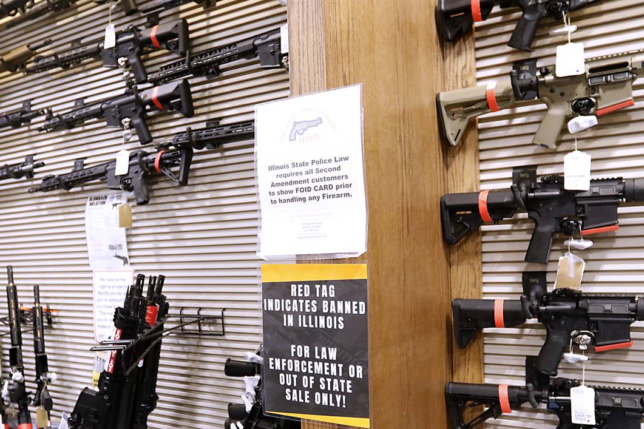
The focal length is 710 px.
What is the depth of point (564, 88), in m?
1.52
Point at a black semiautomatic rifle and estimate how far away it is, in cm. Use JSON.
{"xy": [108, 409], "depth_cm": 200.2}
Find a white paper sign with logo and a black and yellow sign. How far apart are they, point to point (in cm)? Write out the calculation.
White paper sign with logo: pixel (311, 175), depth ≈ 123.5 cm
Black and yellow sign: pixel (316, 343), depth ≈ 124.0 cm
Difference in the image plane ≈ 29.2 cm
Depth difference = 124.0 - 123.5 = 0.5 cm
Straight-line distance = sqrt(difference in the image plane^2 + depth difference^2) = sqrt(29.2^2 + 0.5^2) = 29.2 cm
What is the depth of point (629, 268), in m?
1.51
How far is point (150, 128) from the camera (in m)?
2.31
